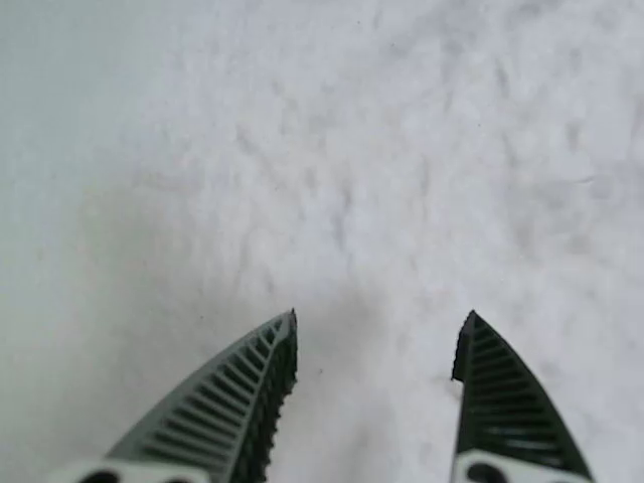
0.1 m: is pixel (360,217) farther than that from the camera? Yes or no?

Yes.

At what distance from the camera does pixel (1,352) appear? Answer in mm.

200 mm.

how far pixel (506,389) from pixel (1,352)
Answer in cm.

20.9 cm.

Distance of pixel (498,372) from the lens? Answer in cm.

9.6 cm.

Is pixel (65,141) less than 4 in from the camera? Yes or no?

No.

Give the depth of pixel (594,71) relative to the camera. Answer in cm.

17.3 cm.

